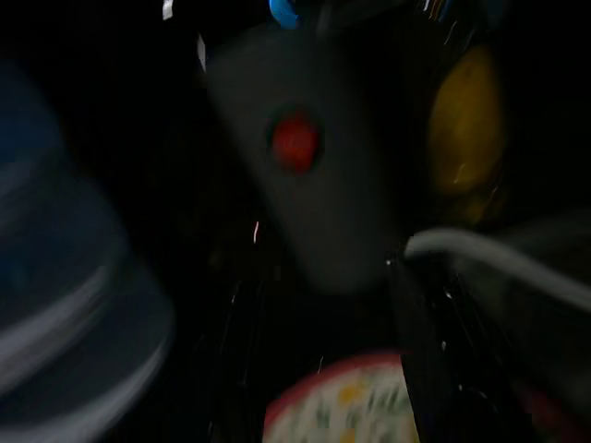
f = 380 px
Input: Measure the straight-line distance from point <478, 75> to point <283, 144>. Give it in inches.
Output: It's about 8.0 in.
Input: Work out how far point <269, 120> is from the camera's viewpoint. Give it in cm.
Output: Maybe 29.7 cm.
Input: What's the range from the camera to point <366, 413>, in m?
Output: Roughly 0.253 m from the viewpoint.
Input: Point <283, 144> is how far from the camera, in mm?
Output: I'd estimate 303 mm.
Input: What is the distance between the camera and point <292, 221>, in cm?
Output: Roughly 35.4 cm.
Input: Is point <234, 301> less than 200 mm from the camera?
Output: Yes
